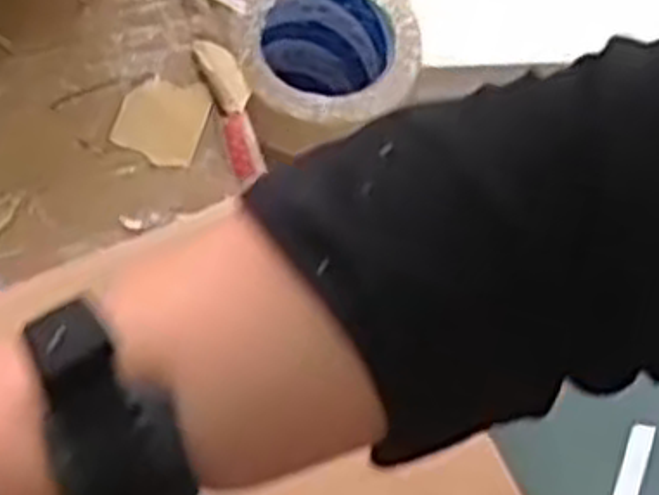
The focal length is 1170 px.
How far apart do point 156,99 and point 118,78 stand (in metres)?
0.024

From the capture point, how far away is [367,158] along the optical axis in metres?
0.328

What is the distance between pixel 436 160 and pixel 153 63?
332 millimetres

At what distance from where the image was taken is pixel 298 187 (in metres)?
0.329

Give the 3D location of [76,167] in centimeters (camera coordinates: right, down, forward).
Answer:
(-12.8, -4.0, 58.5)

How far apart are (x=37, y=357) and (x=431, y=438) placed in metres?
0.127

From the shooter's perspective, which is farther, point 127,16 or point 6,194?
point 127,16

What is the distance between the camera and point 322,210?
1.055 feet

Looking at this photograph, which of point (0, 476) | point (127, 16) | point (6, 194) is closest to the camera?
point (0, 476)

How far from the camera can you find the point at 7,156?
0.573m

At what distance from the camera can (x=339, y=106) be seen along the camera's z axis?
2.112 ft

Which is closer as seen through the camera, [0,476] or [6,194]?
[0,476]

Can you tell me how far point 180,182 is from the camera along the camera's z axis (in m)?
0.604

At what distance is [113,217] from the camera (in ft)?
1.919

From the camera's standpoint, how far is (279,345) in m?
0.320

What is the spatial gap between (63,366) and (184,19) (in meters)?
0.362

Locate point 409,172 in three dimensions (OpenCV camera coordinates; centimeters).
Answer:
(2.2, -2.1, 32.0)

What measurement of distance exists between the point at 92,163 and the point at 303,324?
302mm

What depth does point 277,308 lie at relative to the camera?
12.47 inches

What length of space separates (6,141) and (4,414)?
0.291 m

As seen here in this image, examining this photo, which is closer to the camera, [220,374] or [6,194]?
[220,374]

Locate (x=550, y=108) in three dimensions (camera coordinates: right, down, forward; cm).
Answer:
(6.3, -4.0, 33.5)

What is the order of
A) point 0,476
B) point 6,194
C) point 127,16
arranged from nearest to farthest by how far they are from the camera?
1. point 0,476
2. point 6,194
3. point 127,16
